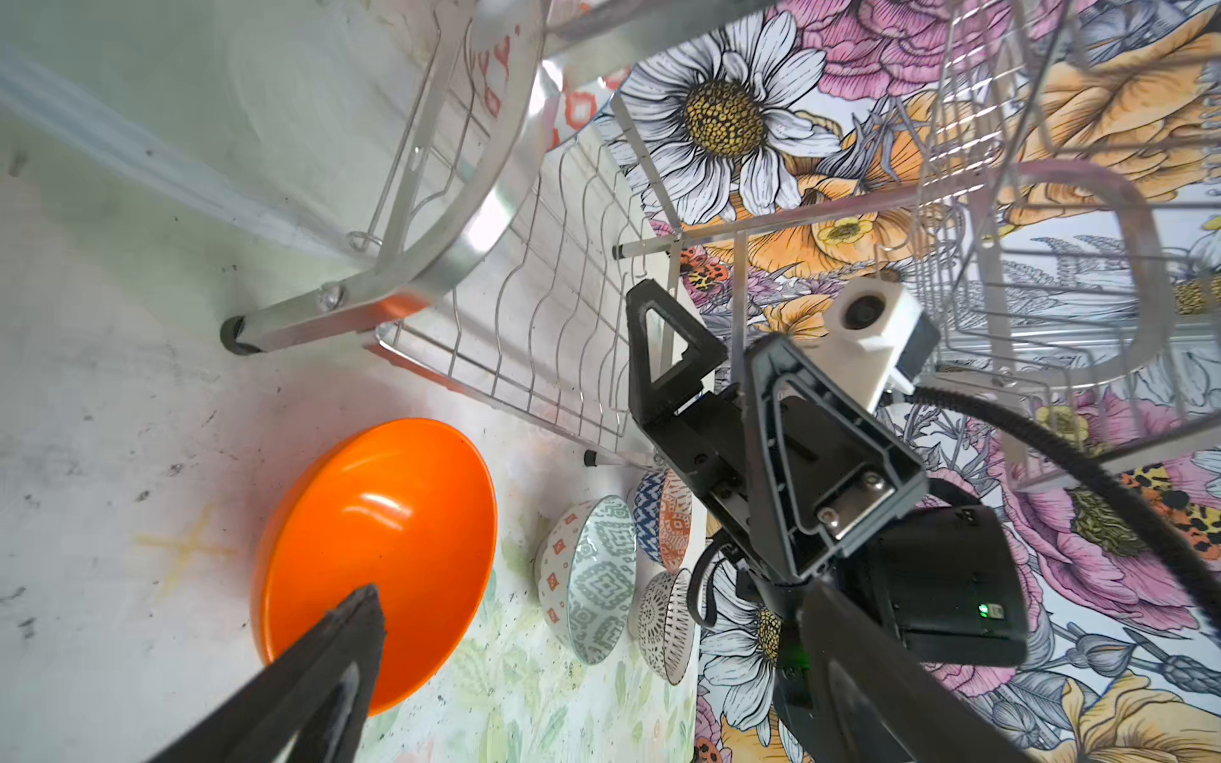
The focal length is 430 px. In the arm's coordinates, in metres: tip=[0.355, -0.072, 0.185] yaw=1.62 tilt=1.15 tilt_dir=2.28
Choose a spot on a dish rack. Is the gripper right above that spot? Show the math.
Dish rack: at (477, 316)
Spot straight below the gripper: (225, 528)
Offset right in the image ≈ 0.137 m
Offset up in the image ≈ 0.113 m
Image right, in the arm's axes = (cos(yaw), sin(yaw)) = (cos(1.62), sin(1.62)) = (-0.049, 0.999)
Image up, in the arm's axes = (-sin(yaw), cos(yaw)) = (-0.999, -0.049)
Move = offset right × image right + offset up × image up = 0.137 × (-0.049, 0.999) + 0.113 × (-0.999, -0.049) = (-0.120, 0.131) m
New position = tip + move = (0.355, -0.072) + (-0.120, 0.131) = (0.235, 0.059) m
Length of the move = √((-0.120)² + 0.131²) = 0.178 m
Lined up (within 0.02 m)? 0.178 ≥ 0.02, so no
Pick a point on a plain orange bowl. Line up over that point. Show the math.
Plain orange bowl: at (388, 515)
Spot straight below the gripper: (225, 528)
Offset right in the image ≈ 0.063 m
Offset up in the image ≈ -0.004 m
Image right, in the arm's axes = (cos(yaw), sin(yaw)) = (cos(1.62), sin(1.62)) = (-0.049, 0.999)
Image up, in the arm's axes = (-sin(yaw), cos(yaw)) = (-0.999, -0.049)
Move = offset right × image right + offset up × image up = 0.063 × (-0.049, 0.999) + (-0.004) × (-0.999, -0.049) = (0.001, 0.063) m
New position = tip + move = (0.355, -0.072) + (0.001, 0.063) = (0.356, -0.009) m
Length of the move = √(0.001² + 0.063²) = 0.063 m
Lined up already (within 0.02 m)? 0.063 ≥ 0.02, so no
